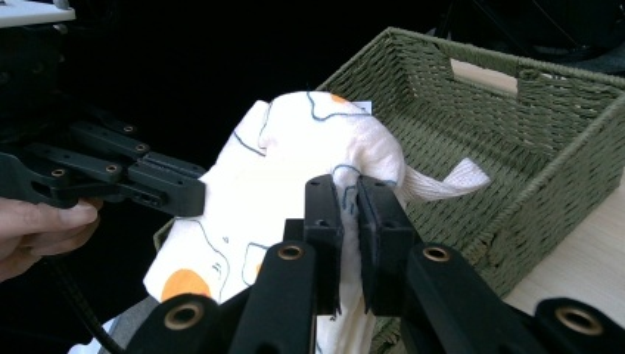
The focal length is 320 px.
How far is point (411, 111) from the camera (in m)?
0.457
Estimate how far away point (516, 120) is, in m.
0.328
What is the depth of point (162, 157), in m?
0.176
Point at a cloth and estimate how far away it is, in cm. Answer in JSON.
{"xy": [295, 155], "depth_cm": 15.8}
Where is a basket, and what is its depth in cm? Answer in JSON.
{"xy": [516, 139], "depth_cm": 34.8}
